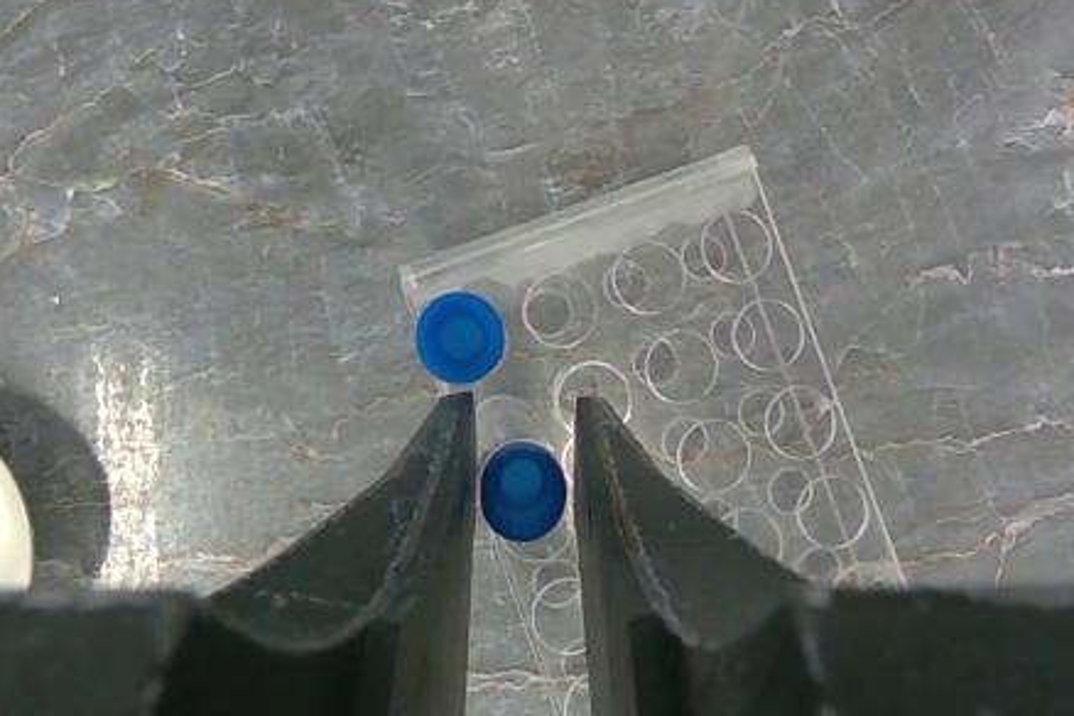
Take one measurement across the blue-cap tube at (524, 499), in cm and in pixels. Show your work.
Physical size ≈ 1.4 cm
Edges: (524, 440), (524, 543)
Size in the image = 543 − 440 = 103 px
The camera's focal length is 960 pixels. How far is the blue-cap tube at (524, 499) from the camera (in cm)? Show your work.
Depth = focal length × physical size ÷ size in the image = 960 × 1.4 ÷ 103 = 13.0 cm
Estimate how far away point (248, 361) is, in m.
0.22
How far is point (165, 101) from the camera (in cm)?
21.8
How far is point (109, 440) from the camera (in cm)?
21.2
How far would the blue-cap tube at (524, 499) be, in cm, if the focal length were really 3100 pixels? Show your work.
Depth = focal length × physical size ÷ size in the image = 3100 × 1.4 ÷ 103 = 42.1 cm
